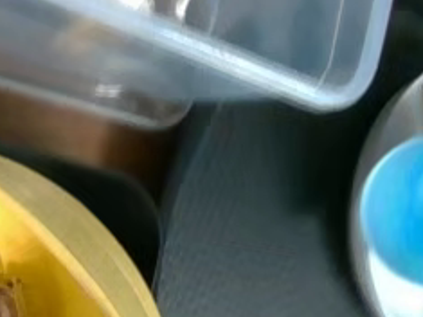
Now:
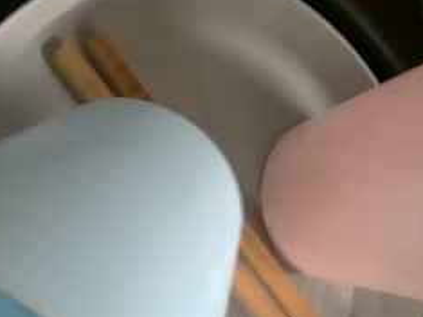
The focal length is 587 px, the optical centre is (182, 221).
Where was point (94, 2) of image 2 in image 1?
out of view
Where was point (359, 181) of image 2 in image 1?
out of view
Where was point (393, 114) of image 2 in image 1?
out of view
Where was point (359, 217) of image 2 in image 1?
out of view
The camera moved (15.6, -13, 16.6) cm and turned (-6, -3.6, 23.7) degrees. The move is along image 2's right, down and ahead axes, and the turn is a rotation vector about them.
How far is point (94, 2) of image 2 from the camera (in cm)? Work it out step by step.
Same point in image 1: out of view, so can't triangulate
Depth ≈ 17.3 cm
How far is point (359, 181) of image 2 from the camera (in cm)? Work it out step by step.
Same point in image 1: out of view, so can't triangulate
Depth ≈ 15.7 cm
